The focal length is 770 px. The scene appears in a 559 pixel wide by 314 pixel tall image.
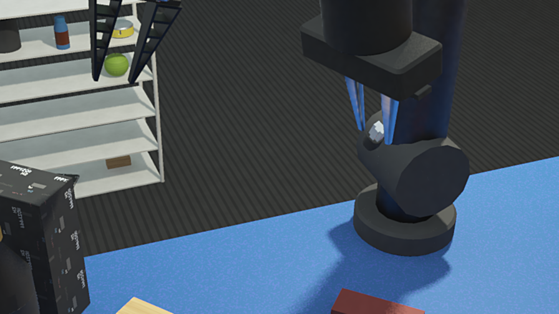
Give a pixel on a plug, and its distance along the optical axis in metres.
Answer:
(374,136), 0.677 metres

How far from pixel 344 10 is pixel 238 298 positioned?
464mm

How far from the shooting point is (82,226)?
2501mm

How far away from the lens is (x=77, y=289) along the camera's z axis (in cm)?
88.0

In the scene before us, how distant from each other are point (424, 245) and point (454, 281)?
0.059 meters

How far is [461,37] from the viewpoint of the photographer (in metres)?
0.891

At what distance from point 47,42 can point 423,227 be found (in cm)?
175.1

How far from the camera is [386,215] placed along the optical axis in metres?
1.015

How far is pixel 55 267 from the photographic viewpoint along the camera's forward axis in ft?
2.717

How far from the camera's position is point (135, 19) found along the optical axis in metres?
2.606

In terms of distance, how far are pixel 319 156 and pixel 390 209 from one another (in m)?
1.897

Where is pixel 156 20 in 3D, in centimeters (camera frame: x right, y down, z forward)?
(-12.3, -13.6, 76.9)

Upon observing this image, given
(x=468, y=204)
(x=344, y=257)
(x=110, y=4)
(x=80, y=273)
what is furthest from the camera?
(x=468, y=204)

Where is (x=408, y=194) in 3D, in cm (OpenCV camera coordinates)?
(16.0, 4.6, 95.2)

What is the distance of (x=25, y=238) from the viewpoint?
0.810 meters

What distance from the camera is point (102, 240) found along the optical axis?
2441 mm

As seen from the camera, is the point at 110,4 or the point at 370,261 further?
the point at 370,261

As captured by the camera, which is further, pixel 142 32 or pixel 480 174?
pixel 480 174
